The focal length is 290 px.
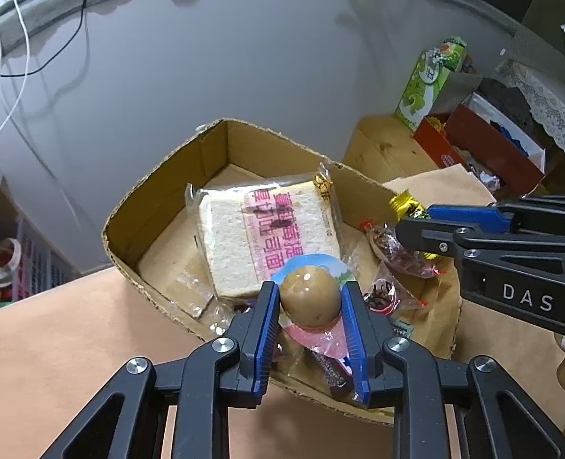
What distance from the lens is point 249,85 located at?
561mm

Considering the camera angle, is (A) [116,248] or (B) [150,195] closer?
(A) [116,248]

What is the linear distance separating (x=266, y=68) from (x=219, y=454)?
625mm

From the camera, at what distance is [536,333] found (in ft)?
0.742

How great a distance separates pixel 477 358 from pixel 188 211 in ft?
0.680

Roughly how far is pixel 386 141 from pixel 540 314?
30.01 inches

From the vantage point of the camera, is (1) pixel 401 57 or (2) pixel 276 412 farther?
(1) pixel 401 57

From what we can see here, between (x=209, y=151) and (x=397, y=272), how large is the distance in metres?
0.209

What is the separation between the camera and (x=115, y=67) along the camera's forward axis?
39.8 centimetres

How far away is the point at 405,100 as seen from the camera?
2.484 feet

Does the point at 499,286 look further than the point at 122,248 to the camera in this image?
No

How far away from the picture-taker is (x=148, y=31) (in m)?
0.371

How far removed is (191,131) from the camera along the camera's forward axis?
60.0cm

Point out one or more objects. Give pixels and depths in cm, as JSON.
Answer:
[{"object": "packaged braised egg", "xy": [311, 296], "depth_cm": 11.5}]

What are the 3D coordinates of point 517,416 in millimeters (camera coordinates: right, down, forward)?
(57, 49, 42)

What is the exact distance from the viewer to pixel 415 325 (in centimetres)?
22.3

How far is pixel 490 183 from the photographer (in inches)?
23.54

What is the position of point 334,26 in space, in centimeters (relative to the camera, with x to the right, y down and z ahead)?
(10.0, -42.9, 49.6)
